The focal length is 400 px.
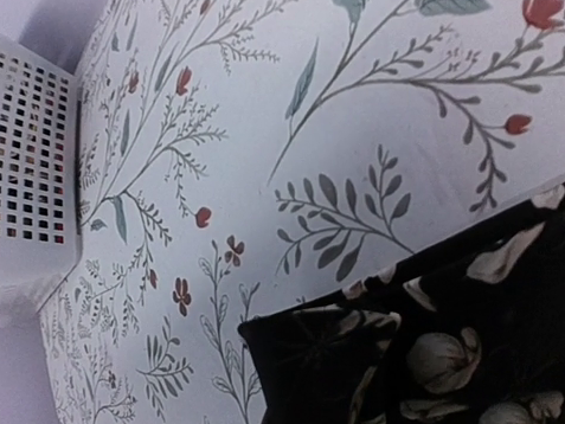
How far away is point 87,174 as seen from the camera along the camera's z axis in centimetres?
31.0

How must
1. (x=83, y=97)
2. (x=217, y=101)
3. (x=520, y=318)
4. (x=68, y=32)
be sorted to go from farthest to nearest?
(x=68, y=32) > (x=83, y=97) > (x=217, y=101) > (x=520, y=318)

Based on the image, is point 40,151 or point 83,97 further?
point 83,97

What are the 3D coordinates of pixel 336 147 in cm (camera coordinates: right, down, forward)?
(1.6, -1.9, 11.9)

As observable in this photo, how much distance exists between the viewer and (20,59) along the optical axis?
29.5 cm

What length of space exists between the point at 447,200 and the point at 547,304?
1.41 inches

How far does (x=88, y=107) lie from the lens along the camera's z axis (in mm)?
330

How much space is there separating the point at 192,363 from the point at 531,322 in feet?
0.475

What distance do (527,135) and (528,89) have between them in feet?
0.036

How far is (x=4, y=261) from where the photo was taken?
24.2cm

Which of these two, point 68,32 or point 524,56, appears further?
point 68,32

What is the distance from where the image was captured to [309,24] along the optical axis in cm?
13.1

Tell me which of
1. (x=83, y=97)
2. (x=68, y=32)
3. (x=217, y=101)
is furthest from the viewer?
(x=68, y=32)

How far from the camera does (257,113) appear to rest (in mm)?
148

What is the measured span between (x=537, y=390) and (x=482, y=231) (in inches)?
1.46

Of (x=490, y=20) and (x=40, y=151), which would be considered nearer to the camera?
(x=490, y=20)

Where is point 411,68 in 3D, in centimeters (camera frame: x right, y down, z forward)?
(3.5, -3.9, 10.1)

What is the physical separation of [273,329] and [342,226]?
0.047 metres

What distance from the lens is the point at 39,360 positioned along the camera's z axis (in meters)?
0.478

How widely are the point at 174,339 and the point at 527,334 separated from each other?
6.19 inches

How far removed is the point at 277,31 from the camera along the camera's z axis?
14.4 centimetres

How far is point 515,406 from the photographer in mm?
68

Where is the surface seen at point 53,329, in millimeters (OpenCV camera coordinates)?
(-260, 131, 395)
